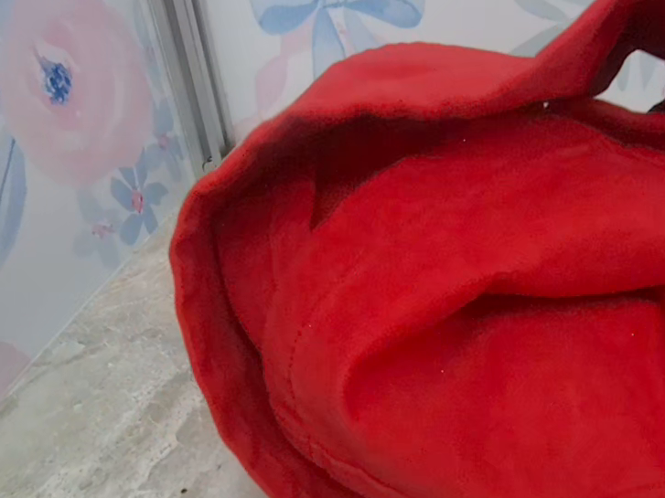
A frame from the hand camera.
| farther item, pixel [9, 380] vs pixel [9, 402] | pixel [9, 380] |
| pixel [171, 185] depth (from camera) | 54.6 cm |
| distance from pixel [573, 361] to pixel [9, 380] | 35.0 cm |
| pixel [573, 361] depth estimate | 15.1 cm |
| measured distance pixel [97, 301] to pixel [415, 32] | 30.0 cm |
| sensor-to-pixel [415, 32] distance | 49.5 cm |
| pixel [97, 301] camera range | 35.8 cm |
